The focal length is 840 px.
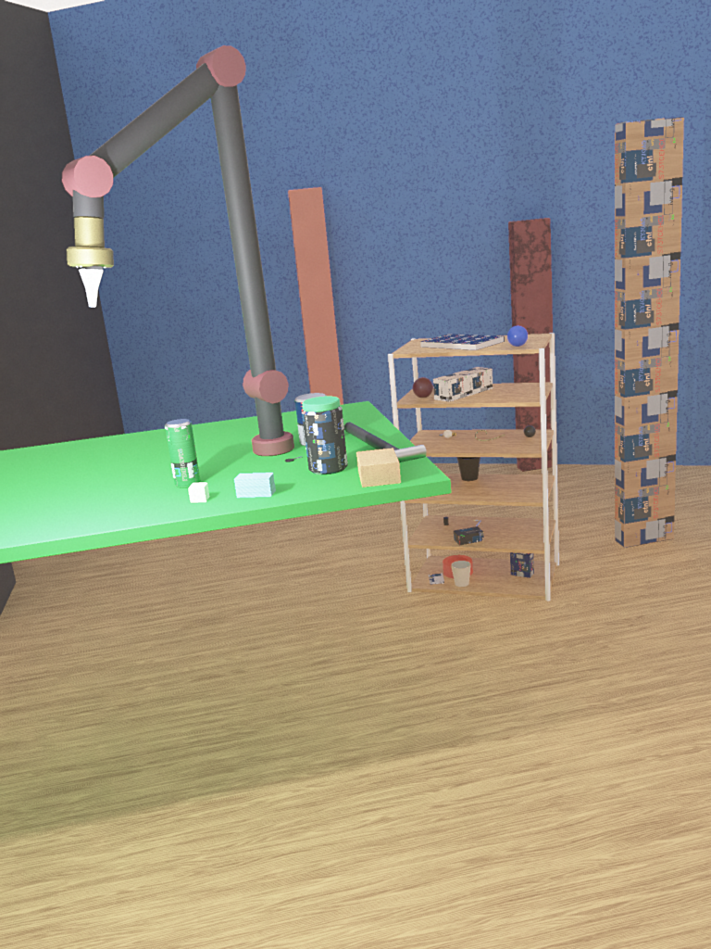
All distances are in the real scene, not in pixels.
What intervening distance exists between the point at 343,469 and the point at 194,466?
301mm

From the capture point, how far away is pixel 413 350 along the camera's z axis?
9.400ft

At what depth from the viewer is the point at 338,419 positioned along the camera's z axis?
1681 mm

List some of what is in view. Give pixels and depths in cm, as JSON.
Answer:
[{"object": "can", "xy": [182, 452], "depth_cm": 168.1}, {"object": "hammer", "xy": [380, 444], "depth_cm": 180.3}]

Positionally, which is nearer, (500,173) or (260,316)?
(260,316)

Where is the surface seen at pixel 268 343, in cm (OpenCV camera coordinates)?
(-18.8, -28.5, 182.4)

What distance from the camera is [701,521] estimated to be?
3474 mm

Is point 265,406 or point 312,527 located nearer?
point 265,406

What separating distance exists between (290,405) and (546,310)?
151.5 cm

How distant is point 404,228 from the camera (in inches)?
166.46

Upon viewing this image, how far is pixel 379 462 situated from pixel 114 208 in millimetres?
3707

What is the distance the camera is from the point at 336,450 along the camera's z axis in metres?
1.692

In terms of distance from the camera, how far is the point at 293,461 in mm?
1819

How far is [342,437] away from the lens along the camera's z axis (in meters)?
1.698

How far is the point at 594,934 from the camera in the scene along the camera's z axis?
161.3 cm

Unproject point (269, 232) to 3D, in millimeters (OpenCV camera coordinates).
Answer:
(-455, -1286, 4460)

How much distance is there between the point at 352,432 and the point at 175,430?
45.2 cm

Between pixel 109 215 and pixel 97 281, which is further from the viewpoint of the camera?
pixel 109 215
